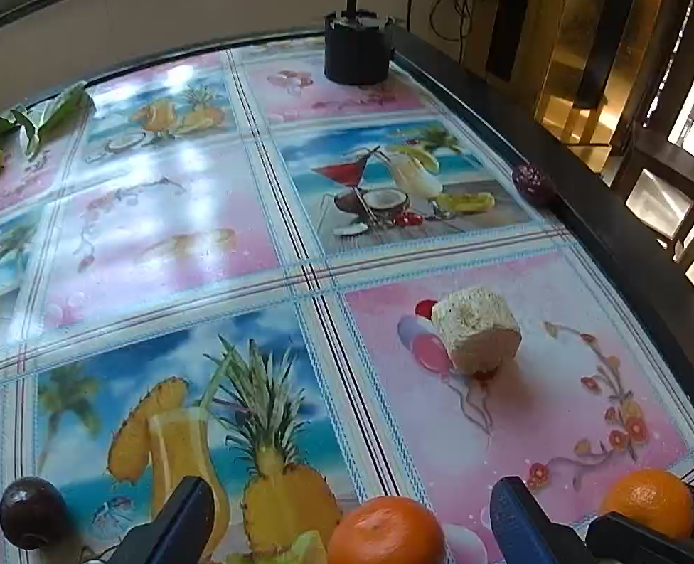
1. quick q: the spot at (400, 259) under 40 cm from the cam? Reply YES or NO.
YES
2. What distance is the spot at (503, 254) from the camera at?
That's 21.5 cm.
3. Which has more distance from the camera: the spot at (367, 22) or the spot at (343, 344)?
I'd go with the spot at (367, 22).
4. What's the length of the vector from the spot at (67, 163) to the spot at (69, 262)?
About 12.8 cm.
